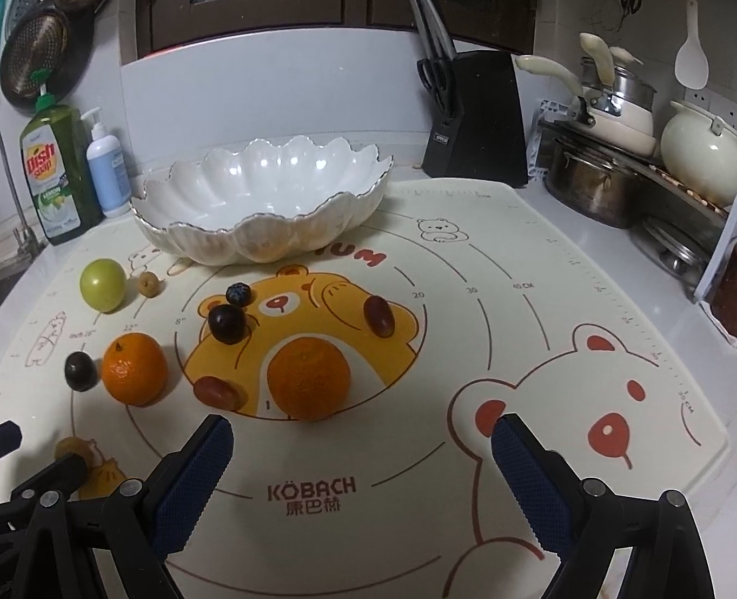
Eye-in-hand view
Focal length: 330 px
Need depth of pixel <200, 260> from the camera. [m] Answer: 0.252 meters.
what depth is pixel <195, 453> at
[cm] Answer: 7.9 centimeters.
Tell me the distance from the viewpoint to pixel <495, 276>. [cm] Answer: 29.7 centimeters.
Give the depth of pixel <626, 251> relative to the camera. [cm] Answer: 38.3 centimeters.
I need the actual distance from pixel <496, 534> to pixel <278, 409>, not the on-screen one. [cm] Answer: 13.9 centimeters.
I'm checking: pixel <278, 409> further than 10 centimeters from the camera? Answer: Yes.
